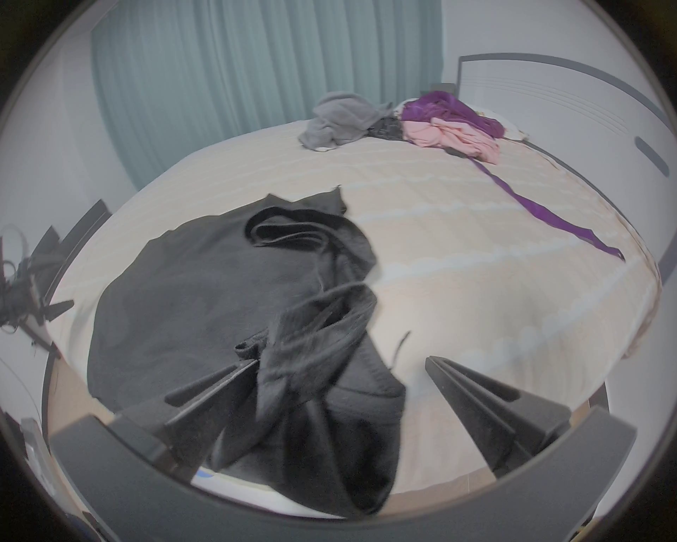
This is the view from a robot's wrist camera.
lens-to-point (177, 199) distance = 31.7 cm.
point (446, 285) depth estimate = 11.9 cm.
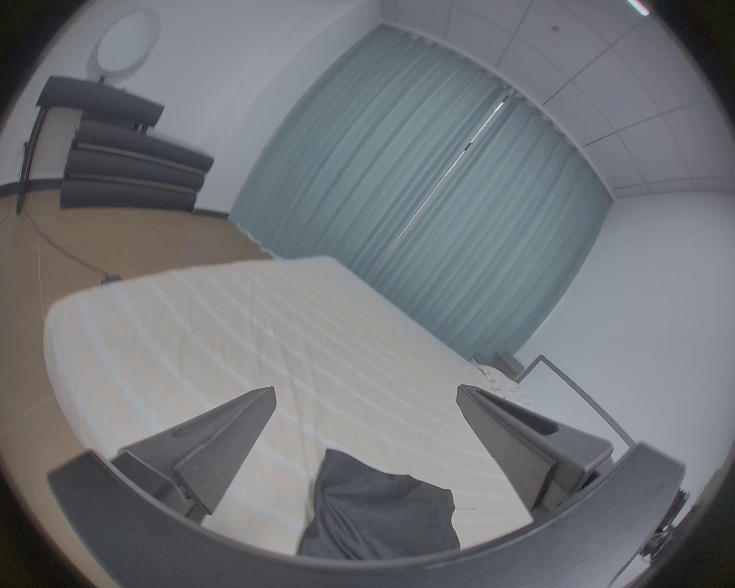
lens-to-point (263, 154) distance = 160.5 cm.
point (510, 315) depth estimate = 166.4 cm.
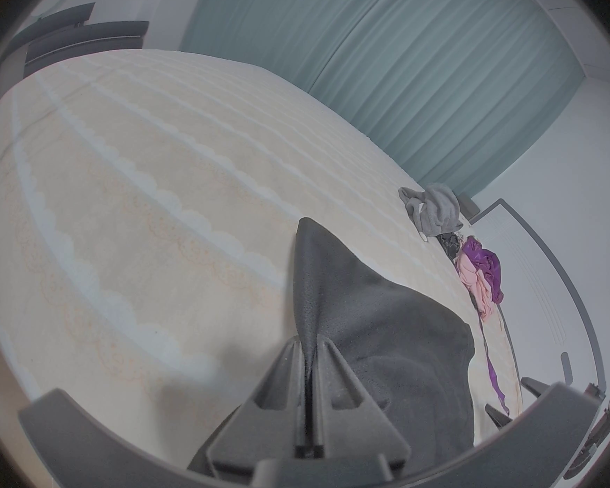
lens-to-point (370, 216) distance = 28.1 cm.
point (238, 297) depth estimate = 10.9 cm.
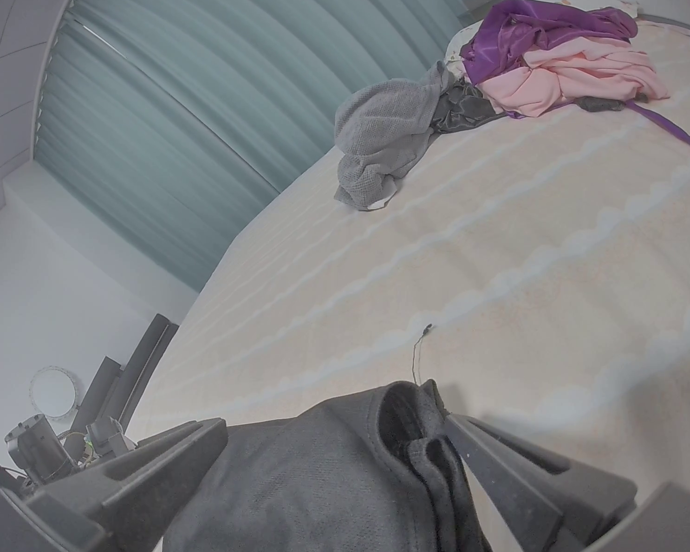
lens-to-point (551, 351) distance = 9.0 cm.
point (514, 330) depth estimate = 11.0 cm.
